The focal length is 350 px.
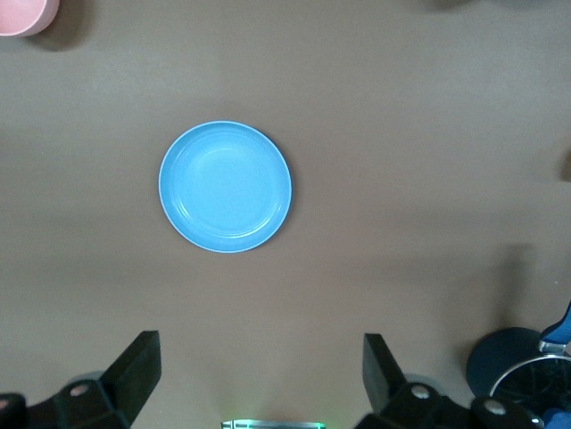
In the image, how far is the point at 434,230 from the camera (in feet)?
1.799

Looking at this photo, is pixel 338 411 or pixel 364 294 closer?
pixel 364 294

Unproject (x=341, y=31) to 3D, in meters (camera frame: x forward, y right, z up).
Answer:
(0.484, 0.075, 0.259)

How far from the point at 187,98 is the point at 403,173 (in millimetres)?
345

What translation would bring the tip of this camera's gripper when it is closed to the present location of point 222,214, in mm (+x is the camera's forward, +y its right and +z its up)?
(383, -92, 63)

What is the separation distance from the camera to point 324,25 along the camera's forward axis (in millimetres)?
483

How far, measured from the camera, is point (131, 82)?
0.510m

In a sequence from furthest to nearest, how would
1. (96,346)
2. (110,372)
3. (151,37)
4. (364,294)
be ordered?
(96,346)
(364,294)
(151,37)
(110,372)

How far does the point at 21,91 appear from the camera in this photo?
20.42 inches

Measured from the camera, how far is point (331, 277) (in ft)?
1.885

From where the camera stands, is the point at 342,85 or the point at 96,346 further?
the point at 96,346

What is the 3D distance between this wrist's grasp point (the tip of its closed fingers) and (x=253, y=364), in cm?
50.5

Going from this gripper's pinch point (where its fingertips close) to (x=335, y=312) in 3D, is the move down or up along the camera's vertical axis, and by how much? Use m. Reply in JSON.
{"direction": "down", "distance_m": 0.105}

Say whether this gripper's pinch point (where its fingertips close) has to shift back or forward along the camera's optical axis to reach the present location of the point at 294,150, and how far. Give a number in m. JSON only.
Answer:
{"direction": "forward", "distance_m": 0.362}

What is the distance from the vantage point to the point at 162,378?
2.084 ft

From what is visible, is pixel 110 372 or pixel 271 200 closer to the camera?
pixel 110 372

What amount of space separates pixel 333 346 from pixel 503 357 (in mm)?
269

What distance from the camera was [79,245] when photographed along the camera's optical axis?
576 millimetres

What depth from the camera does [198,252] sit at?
1.877 ft

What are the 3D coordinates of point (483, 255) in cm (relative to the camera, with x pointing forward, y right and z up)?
(55.6, 31.7, -6.4)

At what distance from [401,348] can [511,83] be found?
0.454 metres

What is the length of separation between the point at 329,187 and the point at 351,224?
0.232ft

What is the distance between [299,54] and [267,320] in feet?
1.407

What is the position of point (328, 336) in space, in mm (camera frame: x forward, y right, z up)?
(602, 72, -210)

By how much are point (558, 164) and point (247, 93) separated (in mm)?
480

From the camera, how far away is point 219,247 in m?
0.549

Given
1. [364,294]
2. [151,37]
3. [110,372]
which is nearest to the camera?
[110,372]
